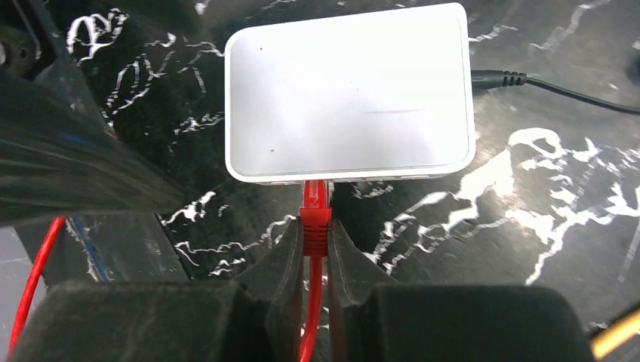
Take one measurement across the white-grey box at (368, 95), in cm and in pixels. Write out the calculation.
Actual size ≈ 9.3 cm
Edges: (226, 106), (470, 88)
Size in pixels = sqrt((470 - 226)^2 + (106 - 88)^2) = 245 px
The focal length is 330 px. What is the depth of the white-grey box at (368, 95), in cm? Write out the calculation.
Depth = focal length * actual size / size in pixels = 330 * 9.3 / 245 = 12.5 cm
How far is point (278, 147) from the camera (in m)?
0.135
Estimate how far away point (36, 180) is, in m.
0.083
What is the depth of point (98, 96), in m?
0.214
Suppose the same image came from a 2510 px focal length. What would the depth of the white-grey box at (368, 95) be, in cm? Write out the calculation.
Depth = focal length * actual size / size in pixels = 2510 * 9.3 / 245 = 95.3 cm
